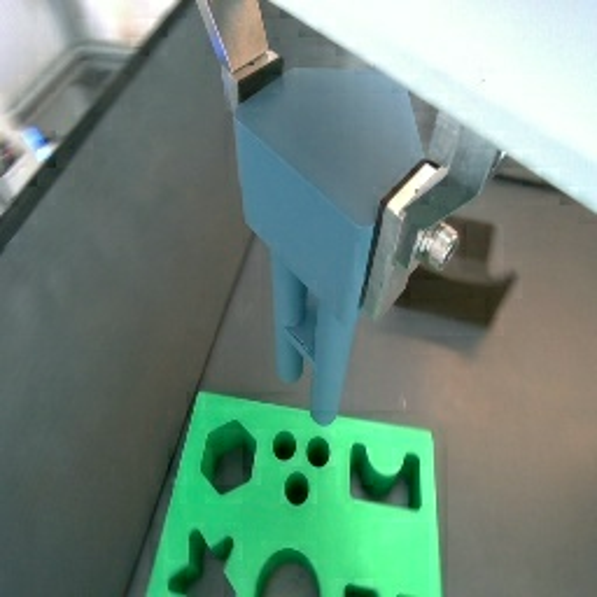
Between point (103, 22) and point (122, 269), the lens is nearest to point (122, 269).
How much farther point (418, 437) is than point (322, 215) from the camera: 20 centimetres.
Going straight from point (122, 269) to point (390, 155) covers 33 centimetres.
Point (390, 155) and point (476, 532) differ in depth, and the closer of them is point (390, 155).
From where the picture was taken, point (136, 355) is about 38 centimetres away.
